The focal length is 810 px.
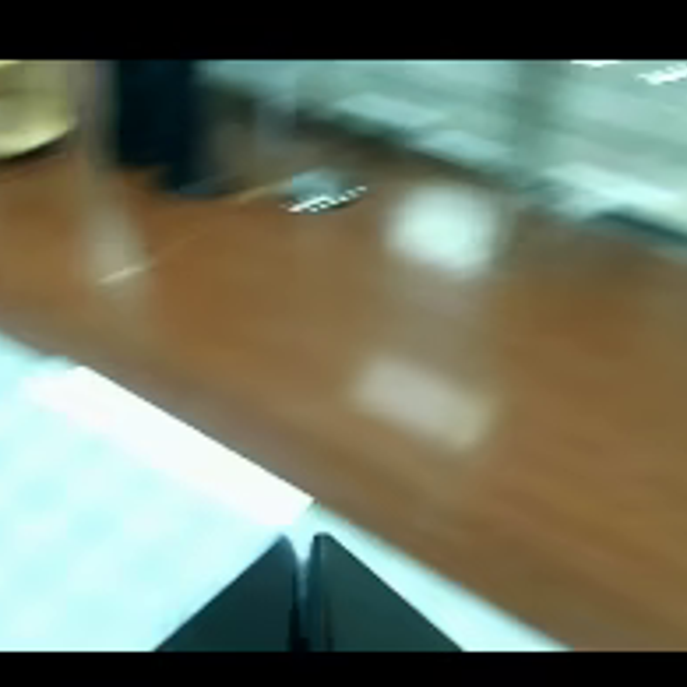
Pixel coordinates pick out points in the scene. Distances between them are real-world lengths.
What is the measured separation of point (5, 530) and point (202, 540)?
0.200 m

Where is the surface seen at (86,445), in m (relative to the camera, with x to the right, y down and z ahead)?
(-0.285, 0.113, 0.877)

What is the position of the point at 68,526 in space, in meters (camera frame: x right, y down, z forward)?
(-0.278, 0.185, 0.793)

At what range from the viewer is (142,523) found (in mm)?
802

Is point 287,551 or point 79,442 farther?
point 79,442

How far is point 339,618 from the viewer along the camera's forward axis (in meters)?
0.146

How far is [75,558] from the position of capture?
0.764 meters

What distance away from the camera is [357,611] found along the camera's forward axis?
14.4 centimetres

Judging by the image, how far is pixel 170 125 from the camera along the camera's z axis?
2.035 m

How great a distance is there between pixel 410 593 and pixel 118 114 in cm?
163.1

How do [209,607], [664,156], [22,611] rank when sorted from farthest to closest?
[664,156] → [22,611] → [209,607]

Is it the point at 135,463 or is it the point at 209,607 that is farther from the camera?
the point at 135,463

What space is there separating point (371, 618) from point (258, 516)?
695 millimetres

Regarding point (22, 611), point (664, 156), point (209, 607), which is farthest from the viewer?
point (664, 156)

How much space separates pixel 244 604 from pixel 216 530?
0.680 m

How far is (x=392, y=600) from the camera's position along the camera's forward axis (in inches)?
5.90

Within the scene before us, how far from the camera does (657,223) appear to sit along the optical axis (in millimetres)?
1899

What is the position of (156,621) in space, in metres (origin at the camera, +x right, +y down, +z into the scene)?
(-0.171, 0.255, 0.717)

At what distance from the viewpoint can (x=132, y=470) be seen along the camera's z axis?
0.855 meters

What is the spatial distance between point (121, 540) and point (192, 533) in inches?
2.76

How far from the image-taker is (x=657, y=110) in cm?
183.1

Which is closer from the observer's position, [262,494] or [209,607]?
[209,607]

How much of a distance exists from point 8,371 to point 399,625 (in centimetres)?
92.5
